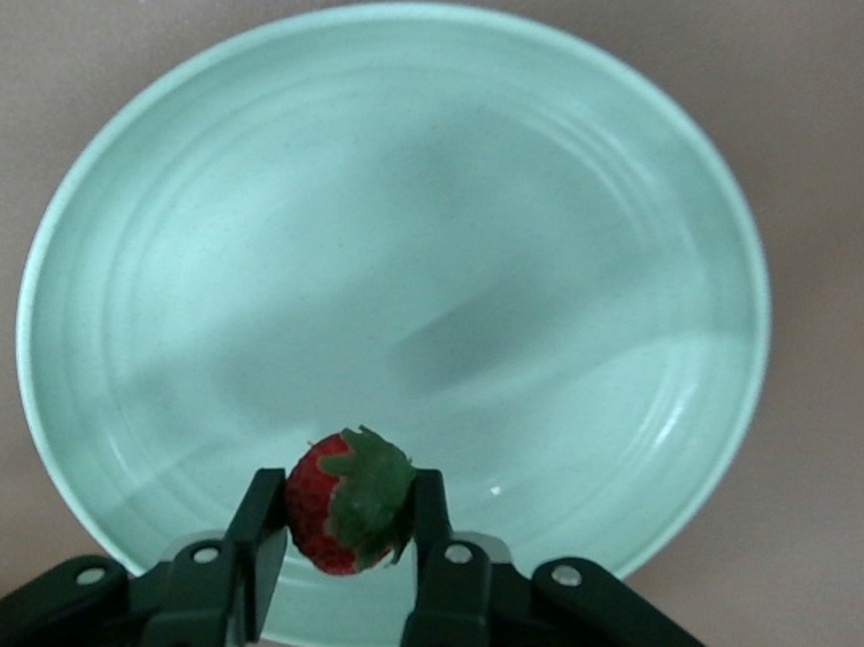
Which of these is closer to the viewer: the red strawberry or the plate?
red strawberry
open gripper how much for the red strawberry (inches)? Round it. Leave out the unit.
1
